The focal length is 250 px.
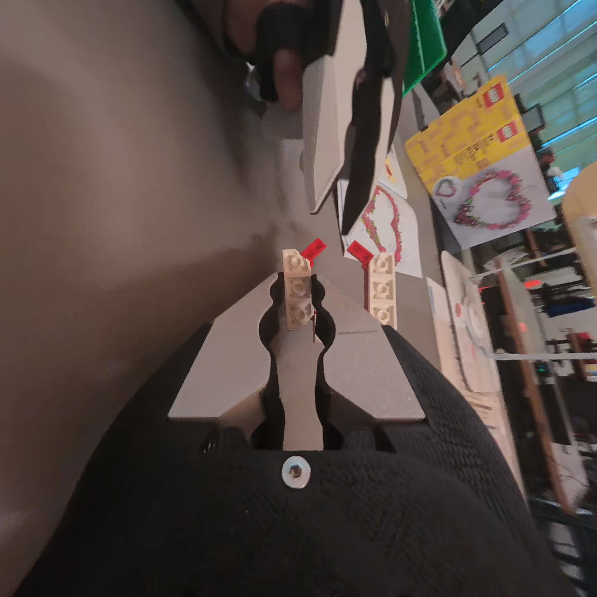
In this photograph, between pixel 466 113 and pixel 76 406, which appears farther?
pixel 466 113

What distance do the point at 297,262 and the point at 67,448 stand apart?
127mm

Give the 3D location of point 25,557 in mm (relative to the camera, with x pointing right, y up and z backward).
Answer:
(-88, -83, -80)

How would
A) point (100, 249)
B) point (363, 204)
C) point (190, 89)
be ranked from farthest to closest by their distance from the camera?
point (190, 89) > point (363, 204) > point (100, 249)

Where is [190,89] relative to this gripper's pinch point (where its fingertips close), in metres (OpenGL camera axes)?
(-0.073, 0.129, -0.017)

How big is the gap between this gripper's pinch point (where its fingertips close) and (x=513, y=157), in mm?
446

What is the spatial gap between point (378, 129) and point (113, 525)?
19.6 cm

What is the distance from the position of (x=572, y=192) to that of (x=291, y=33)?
15.84 inches

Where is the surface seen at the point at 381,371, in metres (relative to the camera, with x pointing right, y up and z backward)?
(0.025, -0.022, -0.076)

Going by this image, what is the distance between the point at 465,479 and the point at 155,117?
0.212 m

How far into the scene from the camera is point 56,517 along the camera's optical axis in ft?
0.283

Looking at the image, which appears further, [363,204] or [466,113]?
[466,113]

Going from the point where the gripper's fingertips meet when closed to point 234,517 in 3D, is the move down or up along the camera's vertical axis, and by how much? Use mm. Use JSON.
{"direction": "down", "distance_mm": 52}

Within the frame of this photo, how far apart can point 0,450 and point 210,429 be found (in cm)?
8.1

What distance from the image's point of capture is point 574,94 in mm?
4810

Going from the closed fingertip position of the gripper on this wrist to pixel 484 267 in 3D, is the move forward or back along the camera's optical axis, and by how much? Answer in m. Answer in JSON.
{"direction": "forward", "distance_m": 3.588}

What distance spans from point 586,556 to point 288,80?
188.3 centimetres

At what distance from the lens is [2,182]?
0.324 ft

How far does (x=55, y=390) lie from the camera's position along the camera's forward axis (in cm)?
9.4

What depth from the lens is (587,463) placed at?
2.634 meters

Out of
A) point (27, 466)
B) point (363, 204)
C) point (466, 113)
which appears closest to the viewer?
point (27, 466)

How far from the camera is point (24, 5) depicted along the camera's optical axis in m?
0.119

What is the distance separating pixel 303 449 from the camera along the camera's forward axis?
0.157 m

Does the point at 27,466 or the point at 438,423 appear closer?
the point at 438,423

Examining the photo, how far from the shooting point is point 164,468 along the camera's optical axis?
54 mm

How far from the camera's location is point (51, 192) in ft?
0.355

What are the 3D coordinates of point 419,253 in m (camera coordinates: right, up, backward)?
(0.176, 0.065, -0.363)
